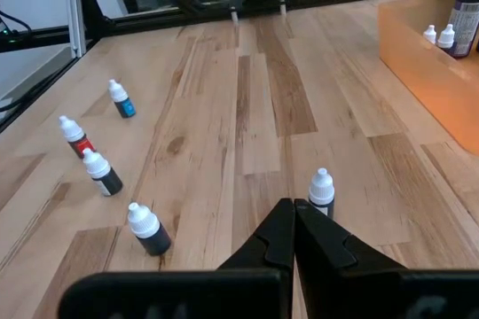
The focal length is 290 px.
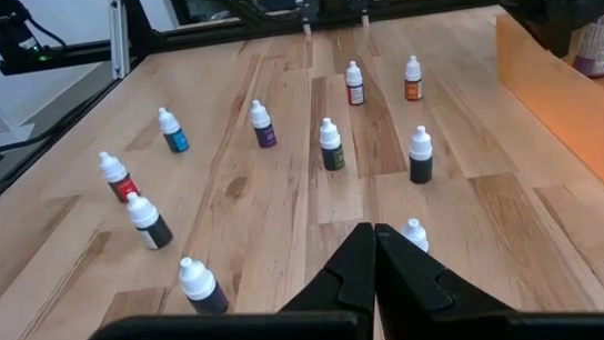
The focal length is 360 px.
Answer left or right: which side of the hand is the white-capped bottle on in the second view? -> left
